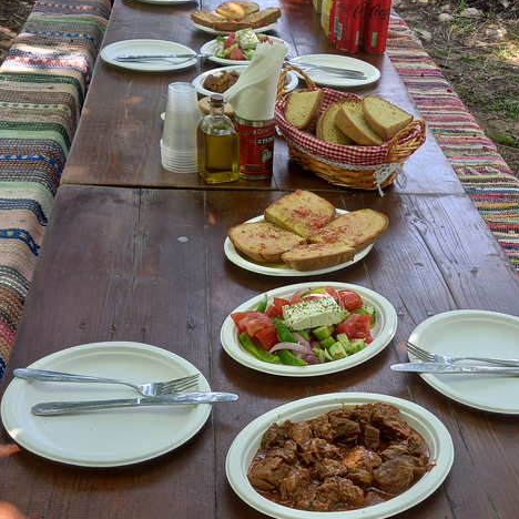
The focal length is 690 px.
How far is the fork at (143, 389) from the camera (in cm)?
124.0
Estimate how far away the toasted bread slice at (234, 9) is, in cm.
313.3
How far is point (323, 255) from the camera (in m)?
1.630
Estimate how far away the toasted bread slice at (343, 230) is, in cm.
175.5
